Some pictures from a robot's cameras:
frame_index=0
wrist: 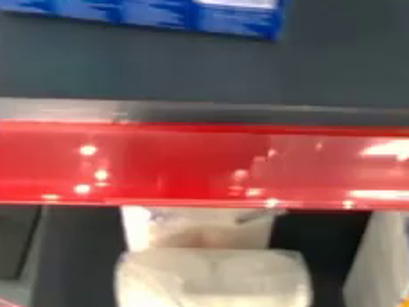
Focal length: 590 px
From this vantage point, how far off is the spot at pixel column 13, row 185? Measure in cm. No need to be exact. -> Roughly 27 cm.
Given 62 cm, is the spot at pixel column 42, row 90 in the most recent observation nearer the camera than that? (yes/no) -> Yes.
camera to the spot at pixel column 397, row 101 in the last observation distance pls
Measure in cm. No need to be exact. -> Roughly 29 cm.
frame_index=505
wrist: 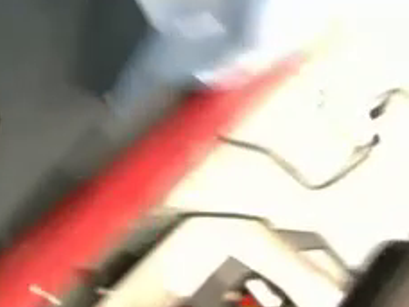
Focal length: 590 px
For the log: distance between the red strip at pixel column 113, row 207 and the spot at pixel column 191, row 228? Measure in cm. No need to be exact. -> Roughly 79 cm.
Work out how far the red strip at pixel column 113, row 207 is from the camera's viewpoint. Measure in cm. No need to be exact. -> Roughly 27 cm.
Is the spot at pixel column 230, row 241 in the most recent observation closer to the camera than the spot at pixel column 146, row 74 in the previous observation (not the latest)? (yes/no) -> No.
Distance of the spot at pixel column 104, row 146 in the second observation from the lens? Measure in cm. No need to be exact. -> Roughly 25 cm.
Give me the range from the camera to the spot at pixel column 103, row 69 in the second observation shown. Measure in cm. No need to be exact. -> Roughly 26 cm.
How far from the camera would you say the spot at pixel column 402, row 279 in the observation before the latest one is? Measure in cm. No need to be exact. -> Roughly 51 cm.
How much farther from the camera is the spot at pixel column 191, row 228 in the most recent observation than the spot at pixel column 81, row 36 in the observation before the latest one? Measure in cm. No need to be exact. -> 74 cm.
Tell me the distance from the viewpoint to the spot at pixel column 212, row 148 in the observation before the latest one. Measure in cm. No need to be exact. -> Roughly 27 cm.
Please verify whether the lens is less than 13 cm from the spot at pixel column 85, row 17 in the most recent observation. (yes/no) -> No.
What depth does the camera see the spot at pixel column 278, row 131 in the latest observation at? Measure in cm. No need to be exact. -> Roughly 139 cm.
